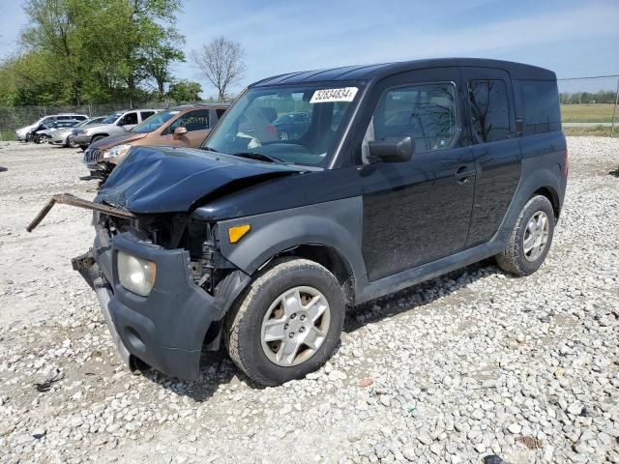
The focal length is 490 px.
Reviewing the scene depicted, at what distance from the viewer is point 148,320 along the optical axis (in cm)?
274

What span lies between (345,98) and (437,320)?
6.31 ft

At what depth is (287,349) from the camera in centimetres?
309

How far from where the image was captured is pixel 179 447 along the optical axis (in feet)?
8.72

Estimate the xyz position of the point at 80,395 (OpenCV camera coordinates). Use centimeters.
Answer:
(-146, 105, 312)

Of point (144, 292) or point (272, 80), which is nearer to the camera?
point (144, 292)

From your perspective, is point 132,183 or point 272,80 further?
point 272,80

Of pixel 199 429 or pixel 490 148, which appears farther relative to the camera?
pixel 490 148

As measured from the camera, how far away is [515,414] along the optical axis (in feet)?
9.21

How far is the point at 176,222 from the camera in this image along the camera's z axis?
2881 mm

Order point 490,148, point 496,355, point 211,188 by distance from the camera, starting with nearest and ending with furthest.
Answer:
point 211,188 < point 496,355 < point 490,148

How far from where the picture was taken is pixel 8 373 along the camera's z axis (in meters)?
3.40

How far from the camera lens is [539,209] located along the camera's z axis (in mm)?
4785

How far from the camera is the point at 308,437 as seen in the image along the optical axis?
2701 millimetres

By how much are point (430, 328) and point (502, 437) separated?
4.22ft

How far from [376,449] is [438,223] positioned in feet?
6.14

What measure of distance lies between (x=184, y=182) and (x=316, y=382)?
1528mm

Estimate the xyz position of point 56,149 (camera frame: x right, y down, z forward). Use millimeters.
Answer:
(-12533, -4098, 24250)

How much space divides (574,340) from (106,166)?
9330 millimetres

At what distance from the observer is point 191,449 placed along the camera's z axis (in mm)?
2639

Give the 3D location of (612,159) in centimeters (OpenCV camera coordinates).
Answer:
(808, -192, 1304)

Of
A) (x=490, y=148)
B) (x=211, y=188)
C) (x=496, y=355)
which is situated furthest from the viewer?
(x=490, y=148)

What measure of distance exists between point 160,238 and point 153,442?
3.81 feet
